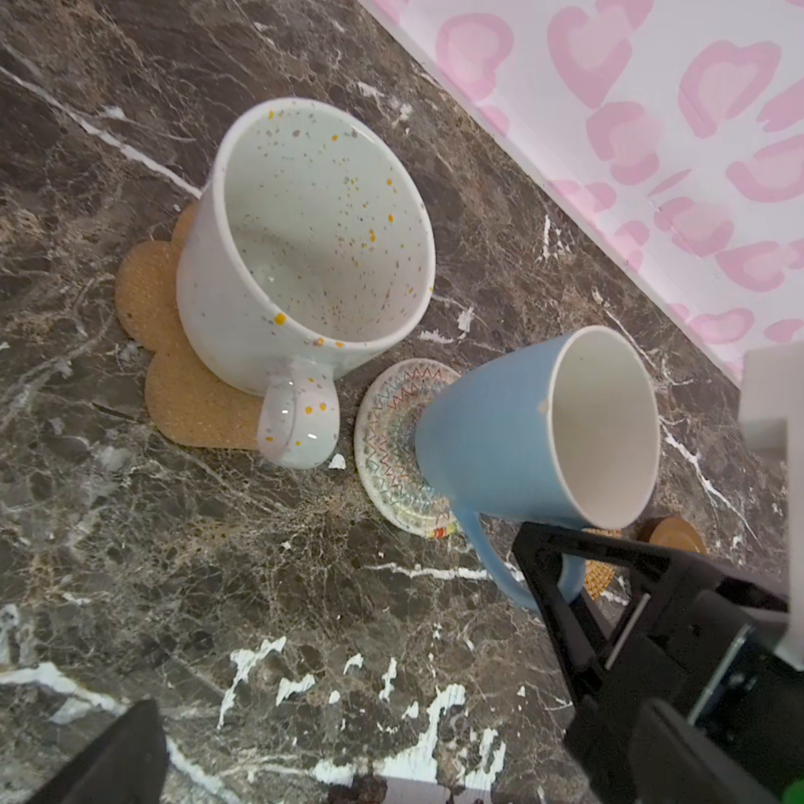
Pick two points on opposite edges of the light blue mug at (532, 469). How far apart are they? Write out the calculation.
Actual span ≈ 11.3 cm
Opposite edges: (457, 520), (654, 390)
Apparent span = sqrt((654 - 457)^2 + (520 - 390)^2) = 236 px
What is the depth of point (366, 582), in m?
0.280
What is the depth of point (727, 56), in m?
0.346
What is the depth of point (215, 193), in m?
0.160
